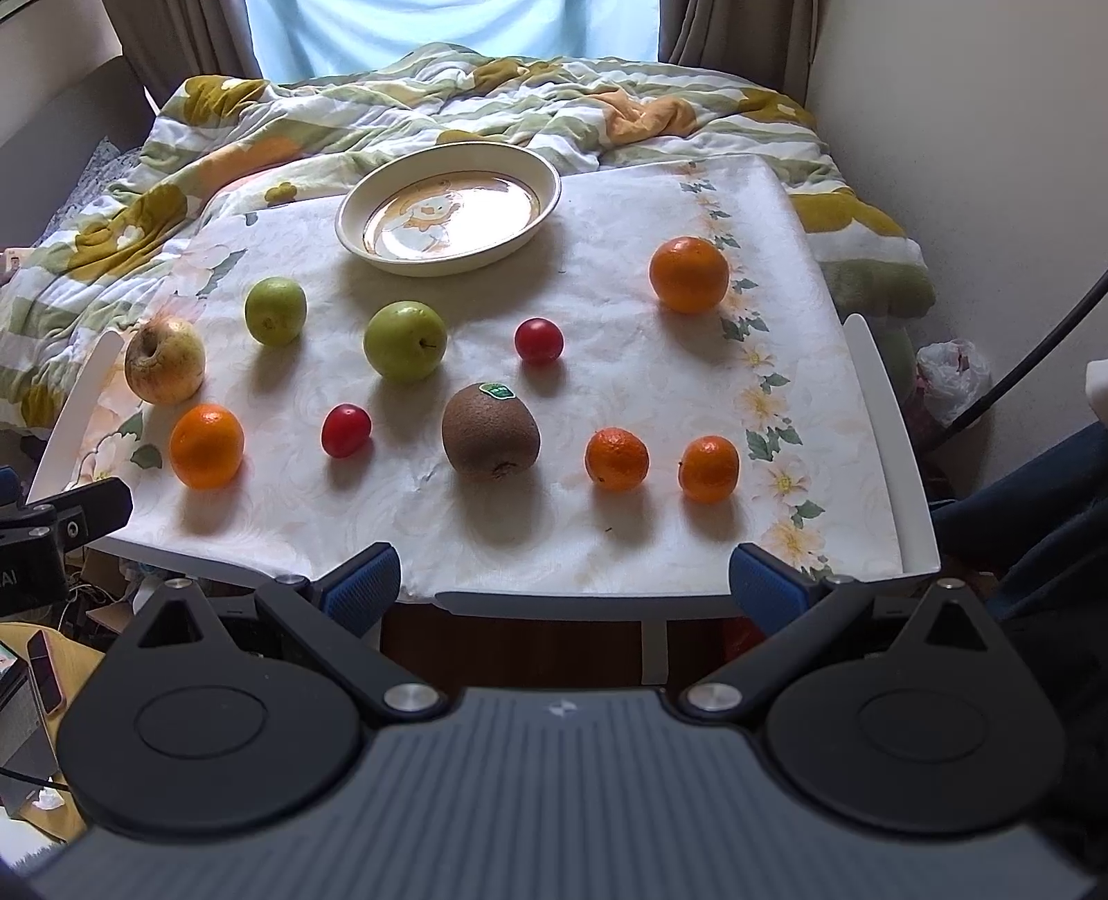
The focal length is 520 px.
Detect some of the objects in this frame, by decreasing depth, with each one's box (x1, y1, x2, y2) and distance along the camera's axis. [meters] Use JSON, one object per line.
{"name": "blue curtain", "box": [247, 0, 659, 83], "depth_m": 1.142}
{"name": "floral blanket", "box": [0, 44, 933, 429], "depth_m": 0.788}
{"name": "white plastic bag", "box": [917, 339, 992, 428], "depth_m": 0.639}
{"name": "white round bowl", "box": [335, 141, 561, 277], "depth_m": 0.436}
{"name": "orange fruit", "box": [649, 236, 730, 314], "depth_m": 0.328}
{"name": "green apple", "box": [244, 276, 307, 346], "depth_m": 0.324}
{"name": "green apple", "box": [363, 301, 447, 382], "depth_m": 0.297}
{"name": "yellow red apple", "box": [124, 316, 206, 405], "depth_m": 0.288}
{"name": "orange fruit", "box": [584, 428, 649, 492], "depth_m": 0.267}
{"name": "brown kiwi", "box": [442, 382, 540, 479], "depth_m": 0.265}
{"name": "orange fruit", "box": [169, 404, 244, 489], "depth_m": 0.264}
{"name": "orange fruit", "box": [678, 435, 740, 503], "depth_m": 0.262}

